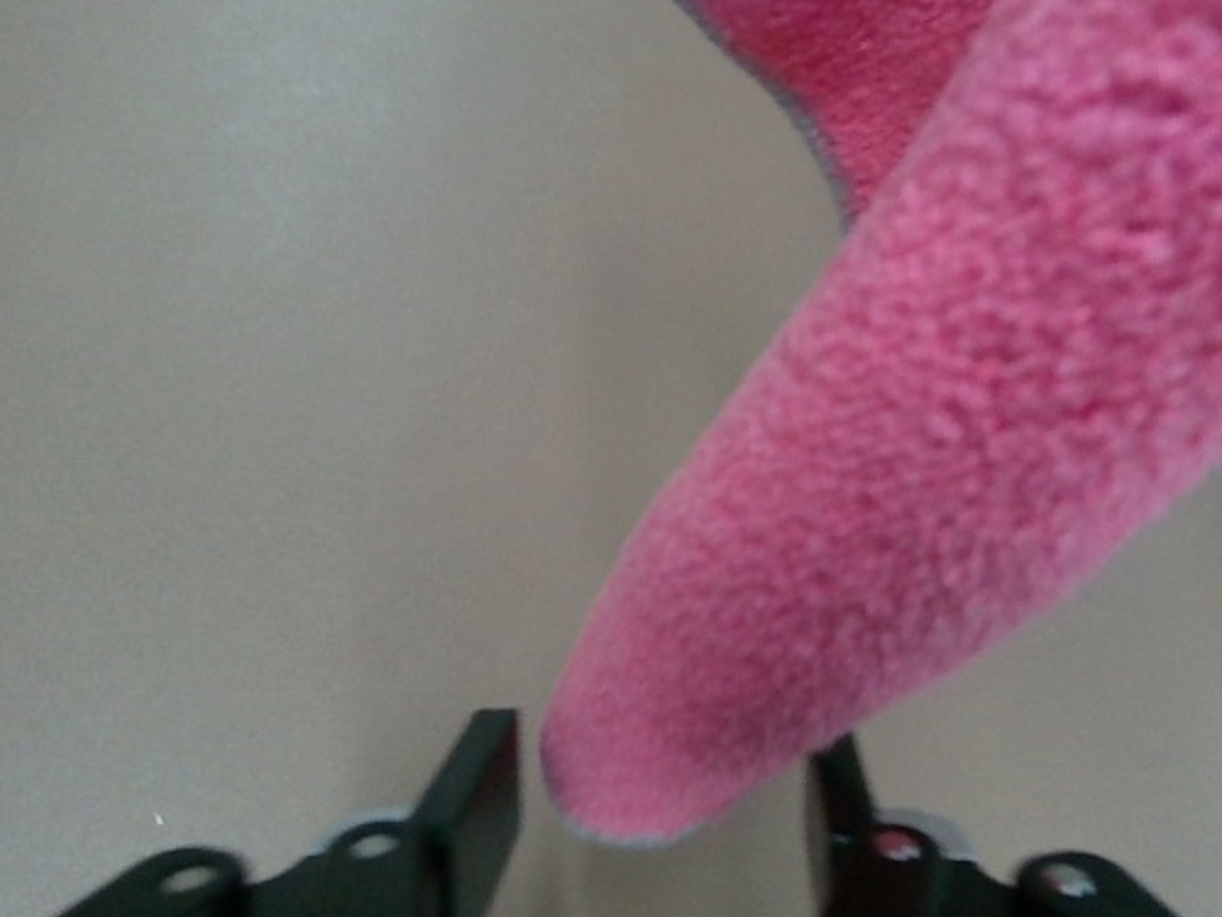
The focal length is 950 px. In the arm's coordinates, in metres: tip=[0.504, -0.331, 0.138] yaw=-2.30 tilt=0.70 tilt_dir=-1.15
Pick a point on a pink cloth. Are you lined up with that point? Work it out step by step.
Pink cloth: pixel (1140, 74)
Spot straight below the gripper: (661, 760)
Error right in the image ≈ 0.010 m
Error up in the image ≈ 0.037 m
Image right, in the arm's axes = (cos(yaw), sin(yaw)) = (cos(-2.30), sin(-2.30)) = (-0.666, -0.746)
Image up, in the arm's axes = (-sin(yaw), cos(yaw)) = (0.746, -0.666)
Move = error right × image right + error up × image up = 0.010 × (-0.666, -0.746) + 0.037 × (0.746, -0.666) = (0.021, -0.032) m
New position = tip + move = (0.504, -0.331) + (0.021, -0.032) = (0.525, -0.363) m
Length of the move = √(0.021² + (-0.032)²) = 0.038 m
Lined up (within 0.02 m)? 0.038 ≥ 0.02, so no
